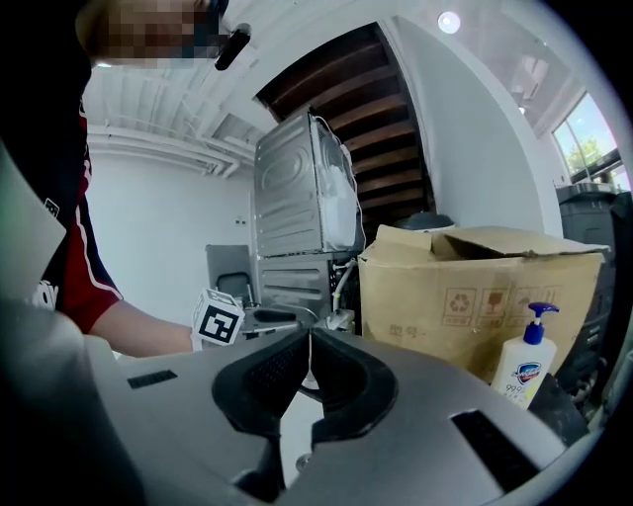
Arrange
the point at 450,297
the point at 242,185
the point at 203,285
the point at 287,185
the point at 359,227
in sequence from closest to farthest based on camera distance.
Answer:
the point at 450,297
the point at 287,185
the point at 359,227
the point at 203,285
the point at 242,185

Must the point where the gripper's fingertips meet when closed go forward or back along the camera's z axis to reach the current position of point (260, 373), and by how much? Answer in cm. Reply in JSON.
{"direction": "back", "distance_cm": 5.3}

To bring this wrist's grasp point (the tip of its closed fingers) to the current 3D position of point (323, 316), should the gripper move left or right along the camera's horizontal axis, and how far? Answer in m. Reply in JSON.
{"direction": "right", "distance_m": 0.038}

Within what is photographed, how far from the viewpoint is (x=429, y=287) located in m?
0.205

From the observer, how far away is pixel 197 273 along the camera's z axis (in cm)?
160.2

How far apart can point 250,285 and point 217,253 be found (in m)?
0.661

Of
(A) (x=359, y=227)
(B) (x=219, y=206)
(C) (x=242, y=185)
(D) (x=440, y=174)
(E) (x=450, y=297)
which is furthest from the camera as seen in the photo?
(C) (x=242, y=185)

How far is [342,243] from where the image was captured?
2.308ft

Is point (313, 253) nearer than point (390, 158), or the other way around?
point (313, 253)

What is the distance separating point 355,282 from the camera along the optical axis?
0.757 m

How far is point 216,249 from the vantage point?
67.81 inches

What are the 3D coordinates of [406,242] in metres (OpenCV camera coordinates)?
(0.408, -0.042, 0.618)

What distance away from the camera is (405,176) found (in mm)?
1442

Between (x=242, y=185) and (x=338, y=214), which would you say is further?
(x=242, y=185)

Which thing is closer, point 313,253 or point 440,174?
point 313,253

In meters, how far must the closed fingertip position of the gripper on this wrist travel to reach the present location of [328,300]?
0.547

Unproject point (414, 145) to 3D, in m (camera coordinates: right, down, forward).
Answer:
(1.009, -1.096, 1.186)

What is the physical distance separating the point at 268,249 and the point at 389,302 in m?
0.706

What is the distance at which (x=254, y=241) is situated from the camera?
90.85 inches

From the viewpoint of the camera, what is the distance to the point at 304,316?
27.89 inches

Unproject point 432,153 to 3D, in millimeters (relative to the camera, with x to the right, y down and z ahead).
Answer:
(1245, -1059, 1197)

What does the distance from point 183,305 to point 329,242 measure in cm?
197.7

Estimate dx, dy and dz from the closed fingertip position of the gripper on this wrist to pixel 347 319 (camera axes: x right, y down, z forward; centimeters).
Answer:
(6.9, 8.6, 18.0)

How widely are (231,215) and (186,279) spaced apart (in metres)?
1.101

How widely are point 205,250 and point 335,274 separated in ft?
6.219

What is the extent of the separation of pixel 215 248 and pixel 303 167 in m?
1.669

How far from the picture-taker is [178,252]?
1.441 meters
